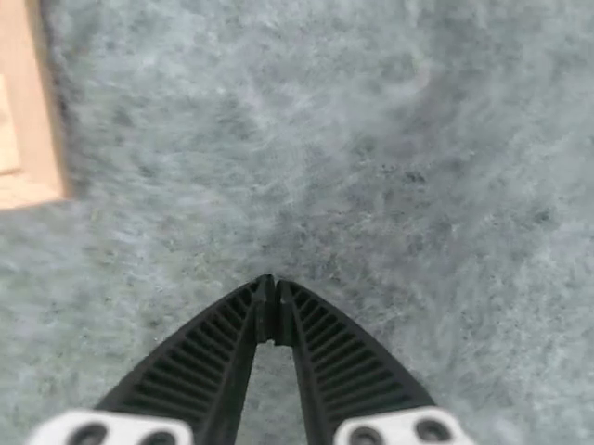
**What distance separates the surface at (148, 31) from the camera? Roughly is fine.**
132 mm

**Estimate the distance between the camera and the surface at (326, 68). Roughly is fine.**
137 mm

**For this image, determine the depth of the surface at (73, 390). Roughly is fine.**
130 mm

